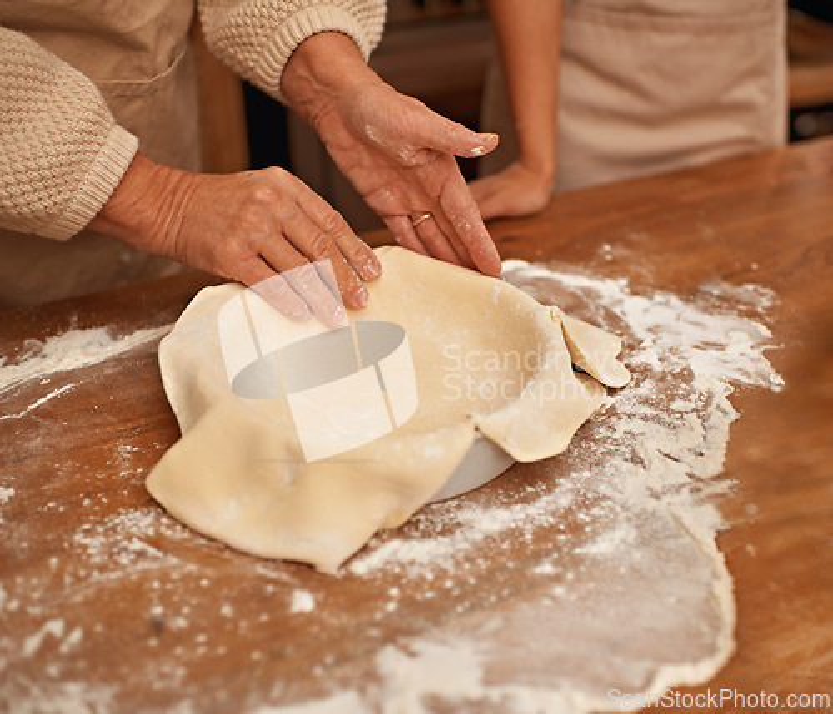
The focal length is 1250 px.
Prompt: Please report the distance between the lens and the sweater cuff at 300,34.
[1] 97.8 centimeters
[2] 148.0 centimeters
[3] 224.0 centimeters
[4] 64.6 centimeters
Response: 1

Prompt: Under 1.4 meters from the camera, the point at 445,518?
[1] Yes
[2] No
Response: 1

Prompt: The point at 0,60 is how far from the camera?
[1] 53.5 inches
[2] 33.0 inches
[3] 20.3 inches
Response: 2

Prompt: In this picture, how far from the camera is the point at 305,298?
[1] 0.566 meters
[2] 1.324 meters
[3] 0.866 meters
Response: 3

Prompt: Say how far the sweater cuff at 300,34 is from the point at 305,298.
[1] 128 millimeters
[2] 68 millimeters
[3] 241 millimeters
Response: 3

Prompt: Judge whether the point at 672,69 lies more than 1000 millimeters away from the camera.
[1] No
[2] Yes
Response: 2

